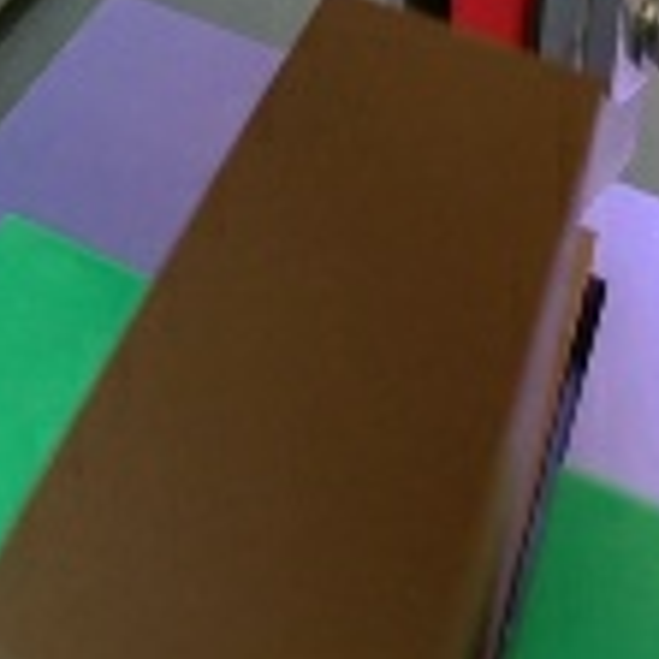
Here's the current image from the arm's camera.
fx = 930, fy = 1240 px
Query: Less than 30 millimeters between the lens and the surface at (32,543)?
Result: No
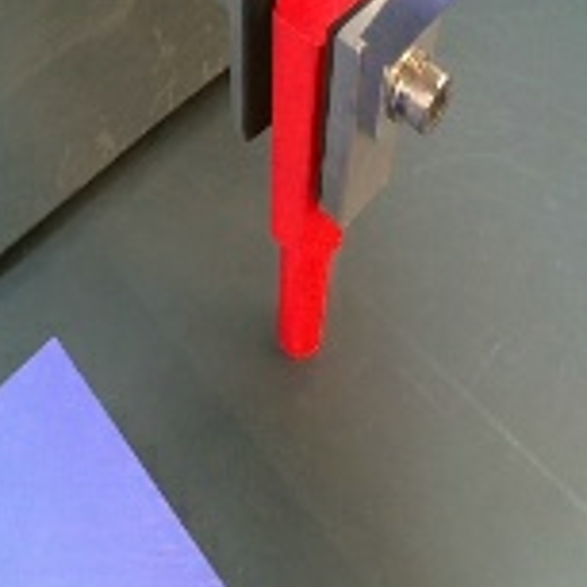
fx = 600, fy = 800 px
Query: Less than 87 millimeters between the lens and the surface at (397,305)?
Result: No
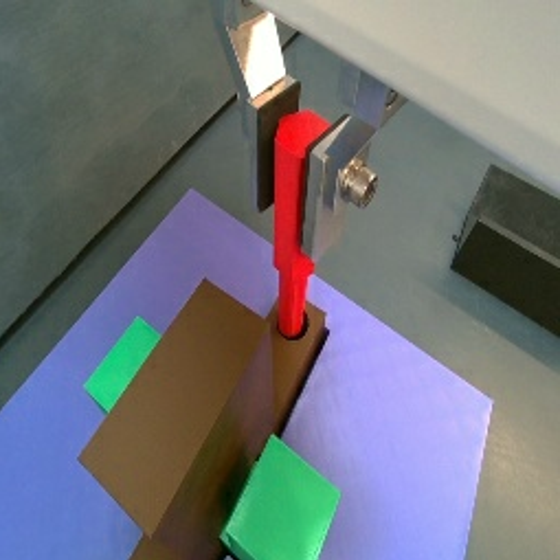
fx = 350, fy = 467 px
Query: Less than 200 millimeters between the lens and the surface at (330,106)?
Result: No
